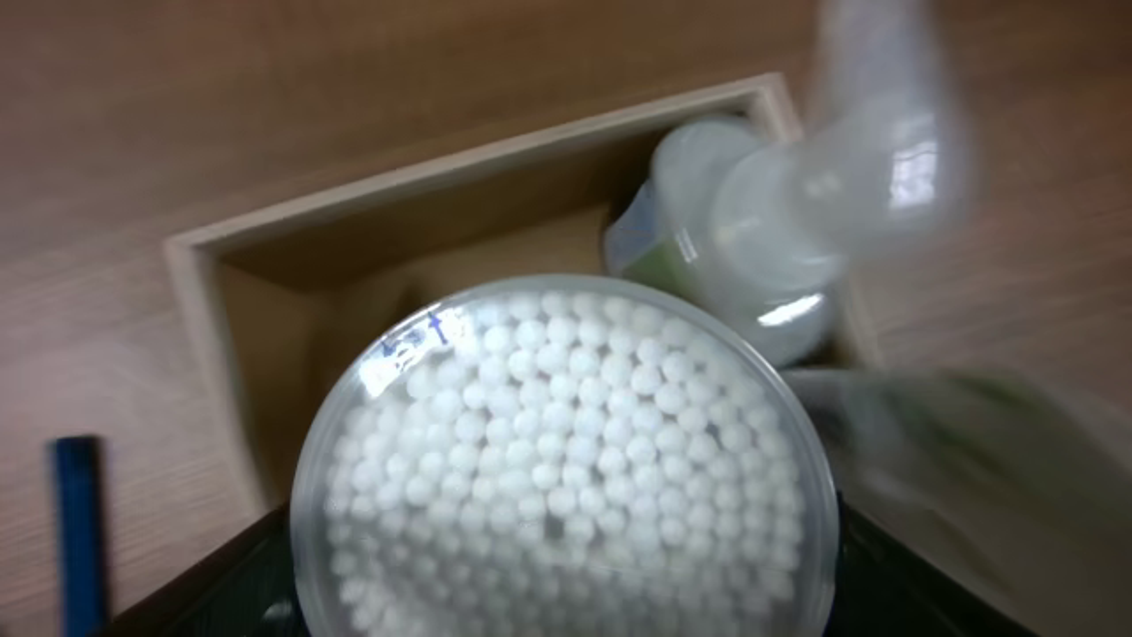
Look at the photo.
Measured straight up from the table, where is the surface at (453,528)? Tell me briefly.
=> Relative to the table, the height of the surface at (453,528) is 17.8cm.
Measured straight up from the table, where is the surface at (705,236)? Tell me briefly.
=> The surface at (705,236) is 11.7cm above the table.
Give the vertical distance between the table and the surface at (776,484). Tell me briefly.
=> Relative to the table, the height of the surface at (776,484) is 18.4cm.
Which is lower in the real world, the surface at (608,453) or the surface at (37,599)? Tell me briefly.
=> The one that's lower is the surface at (37,599).
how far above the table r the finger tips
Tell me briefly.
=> The tool tip's height over the table is 17.1cm.
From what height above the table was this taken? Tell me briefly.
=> The lens's height over the table is 26.8cm.
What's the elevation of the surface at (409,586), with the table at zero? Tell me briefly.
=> Relative to the table, the height of the surface at (409,586) is 17.7cm.
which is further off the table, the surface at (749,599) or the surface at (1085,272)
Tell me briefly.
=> The one that's higher is the surface at (749,599).
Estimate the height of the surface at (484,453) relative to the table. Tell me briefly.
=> Measured up from the table, the surface at (484,453) is at 17.9cm.
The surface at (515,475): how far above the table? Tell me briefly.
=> Measured up from the table, the surface at (515,475) is at 17.9cm.
